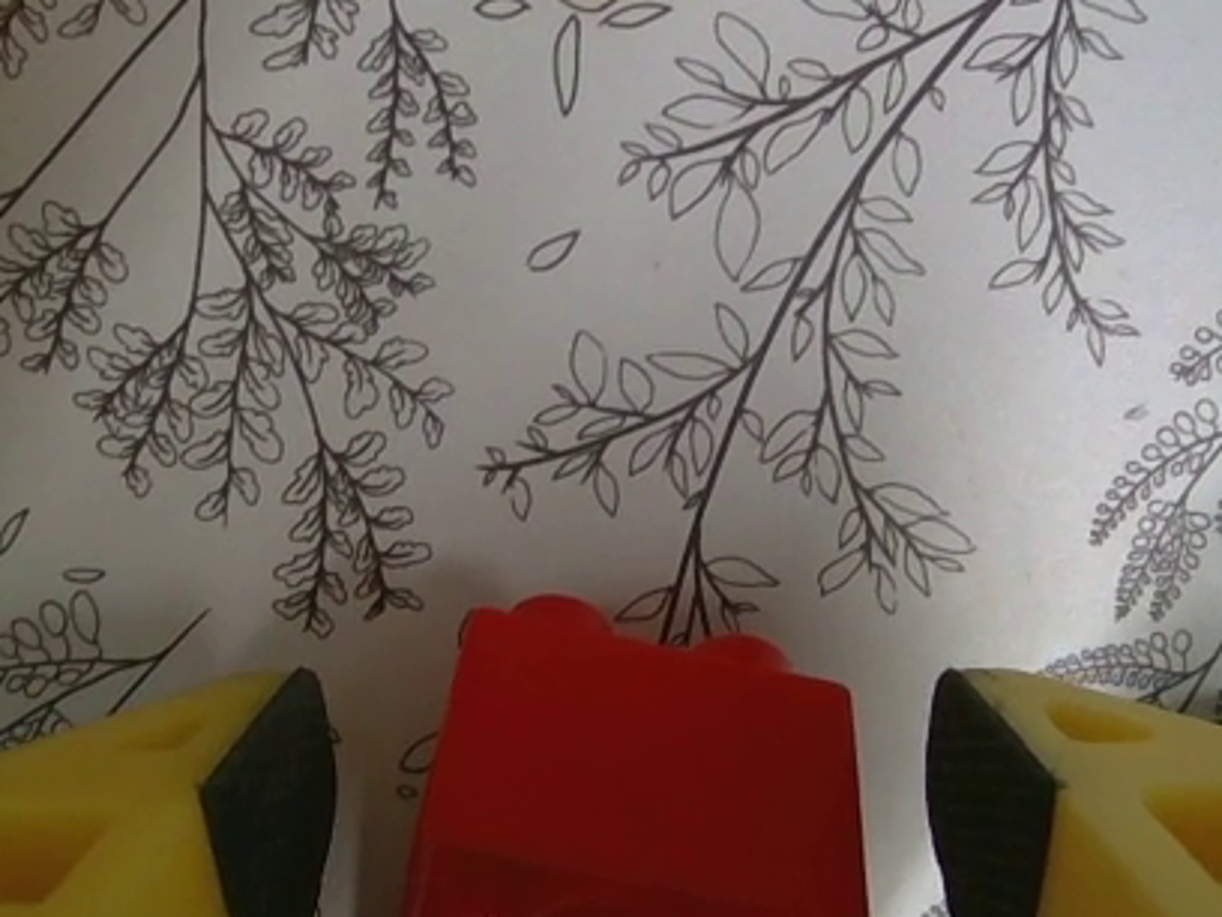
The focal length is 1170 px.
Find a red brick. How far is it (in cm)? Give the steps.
Pixel: (627, 867)
Edge pixels: (423, 806), (858, 806)
Size in pixels = 858 - 423 = 435 px
True size ~ 3.2 cm
Depth = focal length * true size / size in pixels = 1170 * 3.2 / 435 = 8.6 cm
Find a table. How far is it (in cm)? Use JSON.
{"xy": [837, 28], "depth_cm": 11.4}
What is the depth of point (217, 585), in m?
0.112
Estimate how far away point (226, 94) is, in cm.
11.1
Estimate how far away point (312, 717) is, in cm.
9.1
